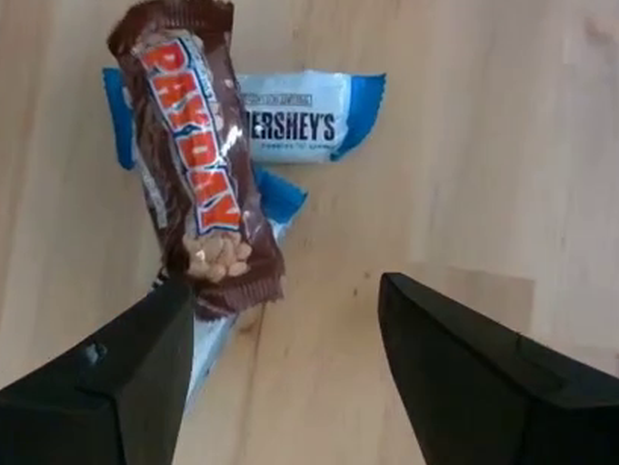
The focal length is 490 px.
Q1. Which is further into the scene, the brown bar at <203, 159> or point <566, 288>? Reply in plain English.
A1. Point <566, 288>, by depth.

Q2. What's the range from the camera to point <285, 209> in millimetres? Reply in plain English.
A2. It's roughly 155mm from the lens.

Q3. If I'm looking through this camera, how far away is point <357, 217> in millimetres? Reply in plain English.
A3. Depth: 169mm.

Q4. Less than 100mm from the camera: is that where point <453, 11> is? (Y/N)
A4. N.

Q5. How far is point <607, 41> from me, looking through this camera in millimetres? Reply in plain English.
A5. About 179mm.

